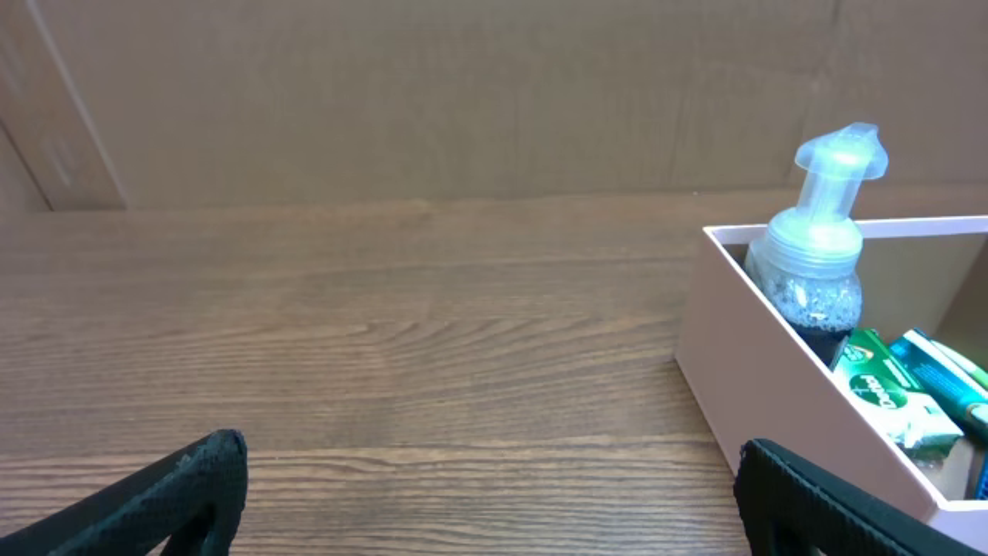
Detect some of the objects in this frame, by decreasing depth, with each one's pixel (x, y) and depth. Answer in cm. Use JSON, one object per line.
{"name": "green and white packet", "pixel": [889, 397], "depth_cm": 27.5}
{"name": "pink open box", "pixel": [749, 374], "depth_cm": 24.8}
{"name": "clear pump bottle", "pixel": [806, 258], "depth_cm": 23.7}

